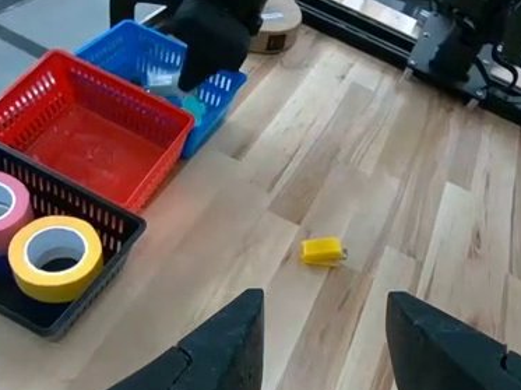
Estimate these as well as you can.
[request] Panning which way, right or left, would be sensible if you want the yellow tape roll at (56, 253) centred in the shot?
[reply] left
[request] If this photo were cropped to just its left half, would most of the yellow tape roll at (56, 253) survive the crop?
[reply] yes
